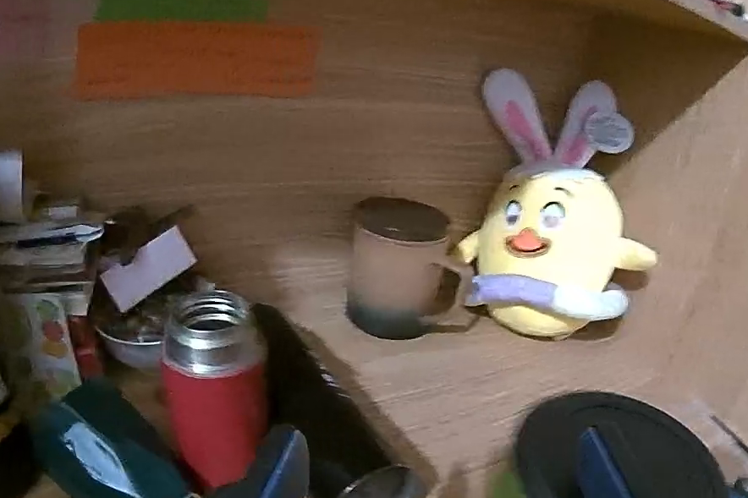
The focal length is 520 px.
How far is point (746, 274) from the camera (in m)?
0.435
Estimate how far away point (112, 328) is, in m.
0.334
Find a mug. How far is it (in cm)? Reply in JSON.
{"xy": [400, 238], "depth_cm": 44.8}
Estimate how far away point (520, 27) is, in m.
0.497
